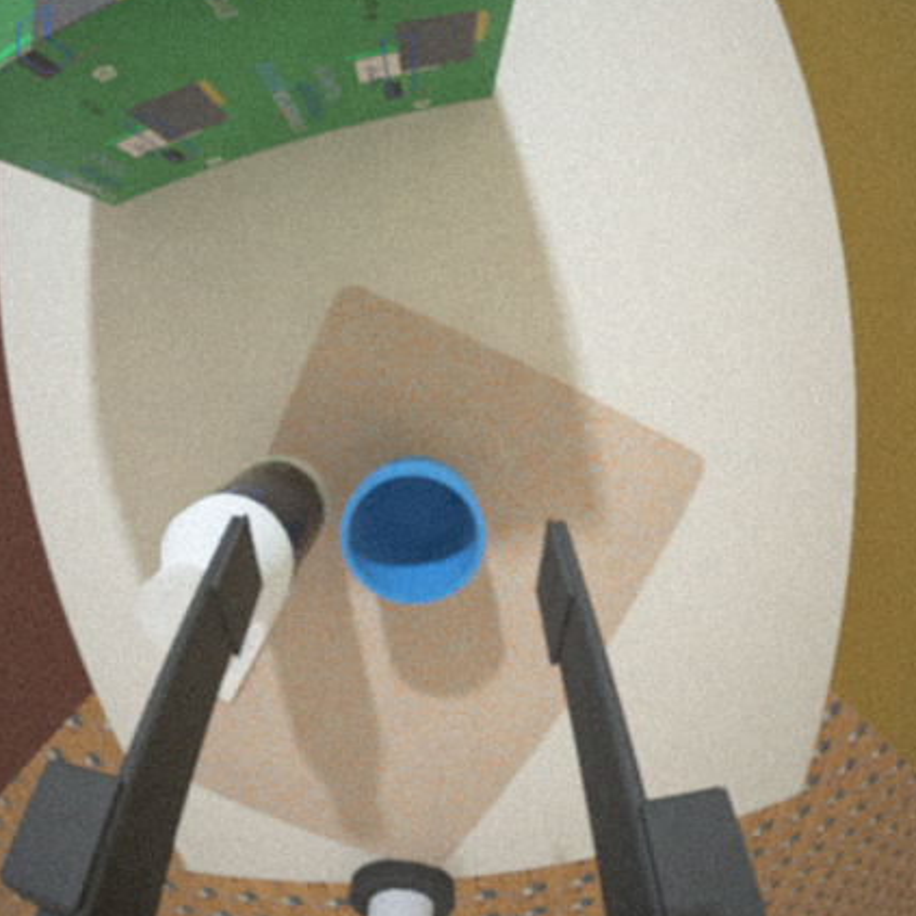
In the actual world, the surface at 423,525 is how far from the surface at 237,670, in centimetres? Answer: 15.9
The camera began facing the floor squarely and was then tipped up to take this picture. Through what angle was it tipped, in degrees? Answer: 12
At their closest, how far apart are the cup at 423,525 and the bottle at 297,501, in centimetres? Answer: 1.5
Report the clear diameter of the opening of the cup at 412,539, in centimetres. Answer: 6.0
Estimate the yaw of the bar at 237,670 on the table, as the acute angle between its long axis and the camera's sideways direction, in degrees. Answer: 59
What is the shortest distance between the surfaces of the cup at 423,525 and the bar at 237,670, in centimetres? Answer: 6.4
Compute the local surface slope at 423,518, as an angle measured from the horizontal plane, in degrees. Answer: 0
